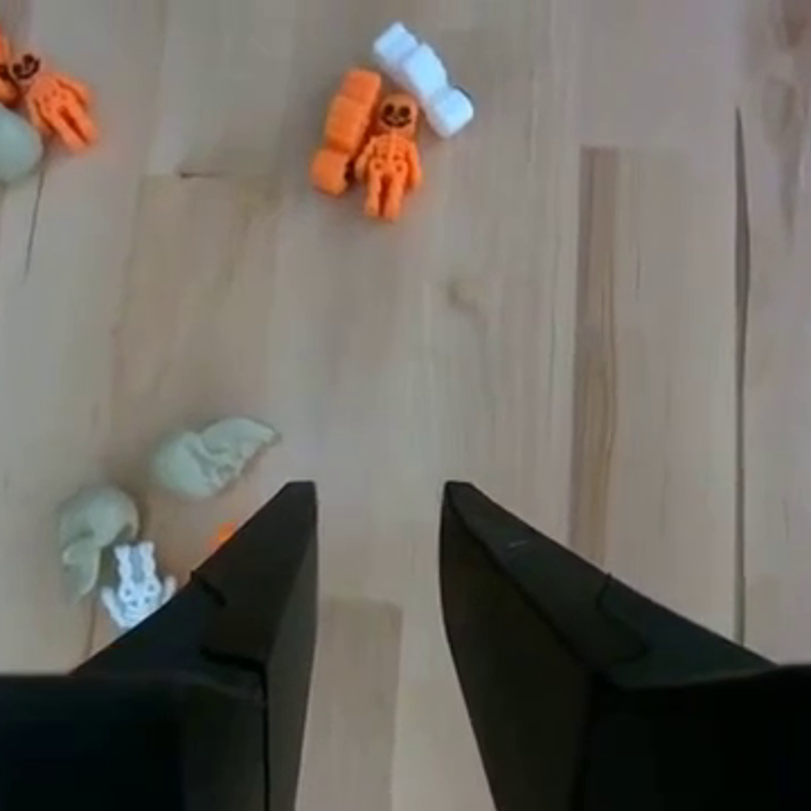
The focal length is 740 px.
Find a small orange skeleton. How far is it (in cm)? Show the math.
Location: (388, 161)
Edge pixels: (383, 101), (391, 220)
Apparent size = √((391 - 383)² + (220 - 101)²) = 119 px
Actual size ≈ 3.5 cm
Distance = focal length × actual size / apparent size = 740 × 3.5 / 119 = 21.8 cm
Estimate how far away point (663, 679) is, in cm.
5.7
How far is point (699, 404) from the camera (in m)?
0.201
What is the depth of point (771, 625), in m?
0.191
